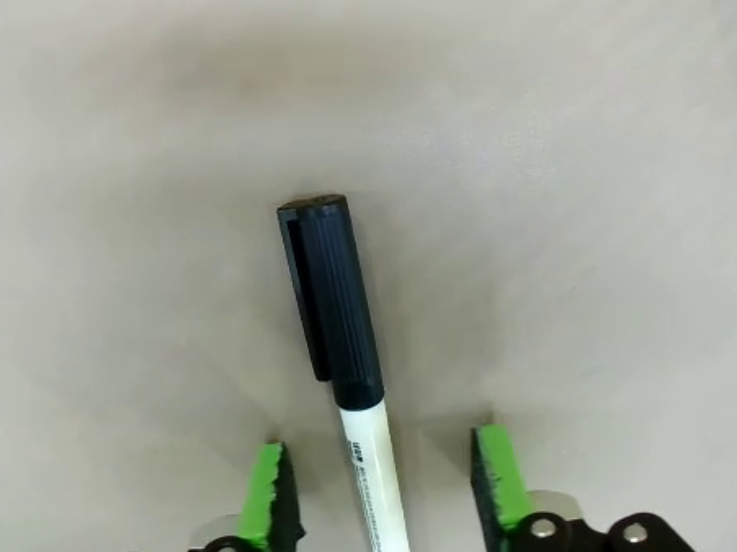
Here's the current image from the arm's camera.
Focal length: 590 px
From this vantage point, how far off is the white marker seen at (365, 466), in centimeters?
~14.9 centimeters

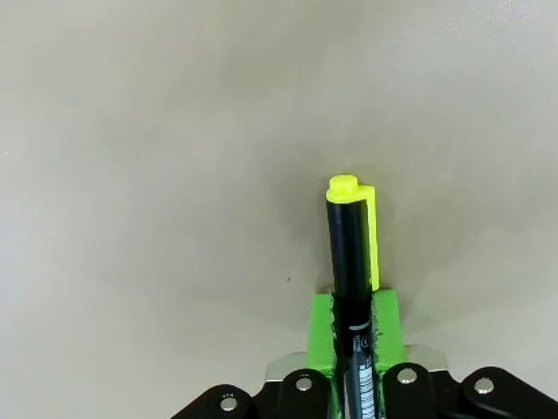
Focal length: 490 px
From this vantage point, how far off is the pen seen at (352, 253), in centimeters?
~13.7 centimeters

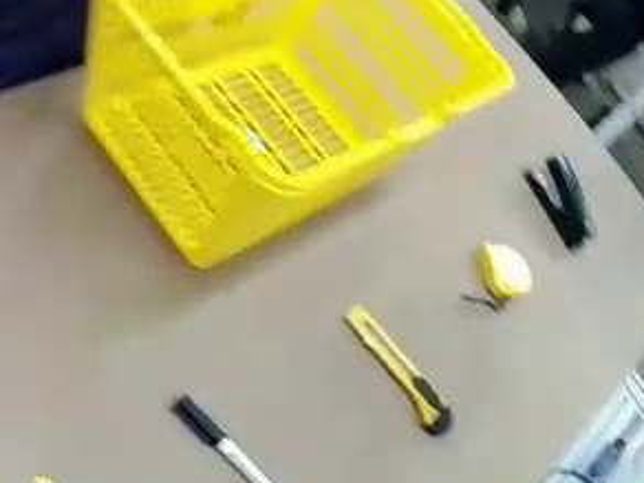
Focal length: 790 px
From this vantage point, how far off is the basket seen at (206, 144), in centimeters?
~58.1 centimeters

